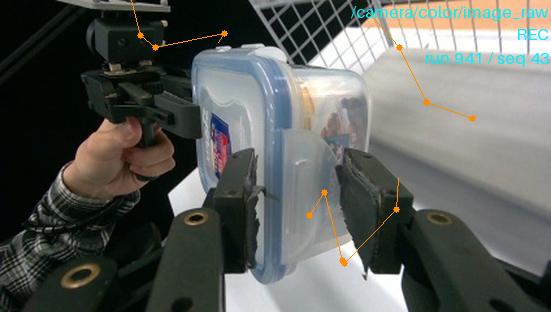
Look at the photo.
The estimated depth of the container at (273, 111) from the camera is 9.2 cm.
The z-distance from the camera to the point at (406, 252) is 7.1 cm.
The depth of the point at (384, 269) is 7.8 cm.
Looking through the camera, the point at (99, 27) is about 21.2 cm away.
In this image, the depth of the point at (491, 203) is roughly 23.4 cm.
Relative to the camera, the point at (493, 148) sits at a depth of 24.8 cm.
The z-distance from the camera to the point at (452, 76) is 32.6 cm.
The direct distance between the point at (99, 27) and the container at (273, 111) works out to 19.7 cm.
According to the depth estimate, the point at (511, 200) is 22.0 cm from the camera.
